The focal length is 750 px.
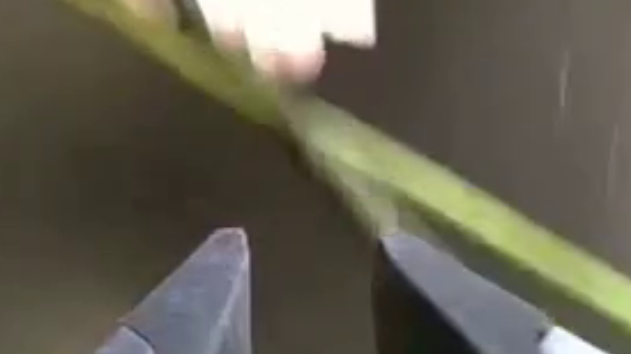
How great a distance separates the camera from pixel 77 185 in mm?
167

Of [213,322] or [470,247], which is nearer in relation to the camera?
[213,322]

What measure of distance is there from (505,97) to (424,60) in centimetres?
2.4

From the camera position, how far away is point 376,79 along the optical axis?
0.184 m

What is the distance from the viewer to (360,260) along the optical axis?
0.187 m

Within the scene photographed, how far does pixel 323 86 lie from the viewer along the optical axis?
18.1cm

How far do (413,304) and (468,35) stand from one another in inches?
4.60

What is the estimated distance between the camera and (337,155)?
183 mm

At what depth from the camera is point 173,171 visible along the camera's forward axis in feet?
0.566

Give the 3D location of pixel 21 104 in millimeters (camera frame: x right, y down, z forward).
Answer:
(-66, -16, 162)

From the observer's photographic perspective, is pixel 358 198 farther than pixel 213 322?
Yes

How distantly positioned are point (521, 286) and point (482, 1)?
0.242ft

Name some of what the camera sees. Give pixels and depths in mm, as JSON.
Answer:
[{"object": "green stem", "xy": [473, 217], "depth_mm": 194}]

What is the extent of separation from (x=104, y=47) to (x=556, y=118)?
4.55 inches

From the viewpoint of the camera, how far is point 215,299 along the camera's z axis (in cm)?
8.0

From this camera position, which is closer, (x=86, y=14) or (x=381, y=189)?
(x=86, y=14)

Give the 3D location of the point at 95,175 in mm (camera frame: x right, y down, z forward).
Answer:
(-50, 0, 168)

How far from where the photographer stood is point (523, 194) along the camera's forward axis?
198 millimetres
